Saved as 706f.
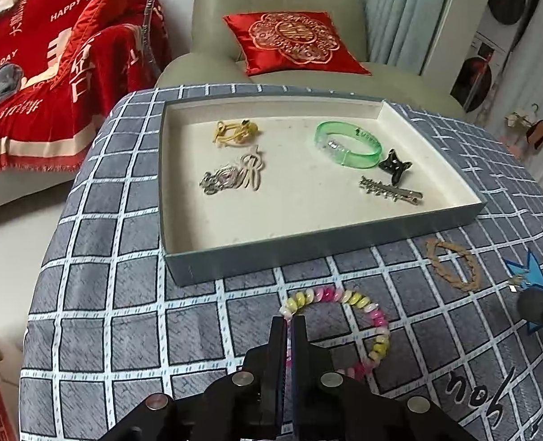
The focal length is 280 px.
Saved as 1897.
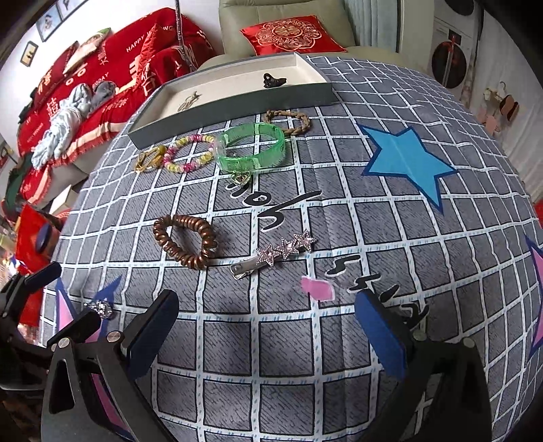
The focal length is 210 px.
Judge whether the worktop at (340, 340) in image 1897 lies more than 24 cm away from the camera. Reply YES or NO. NO
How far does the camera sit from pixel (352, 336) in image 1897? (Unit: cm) 11.0
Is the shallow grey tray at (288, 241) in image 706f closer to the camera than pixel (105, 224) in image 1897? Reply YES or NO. YES
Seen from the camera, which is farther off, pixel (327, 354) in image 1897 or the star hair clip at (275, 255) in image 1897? star hair clip at (275, 255) in image 1897
